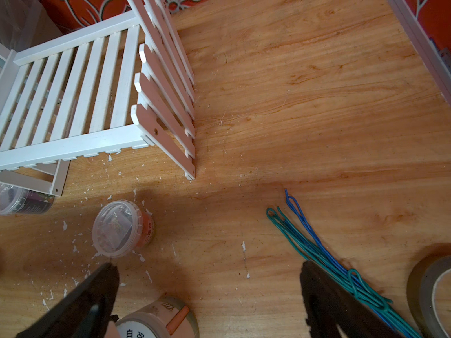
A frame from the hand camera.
Distance from the jaw tips to the tape roll along the approach axis? Answer: 6.8 cm.
Relative to where the hand is now, is the tape roll left or right? Answer: Right.
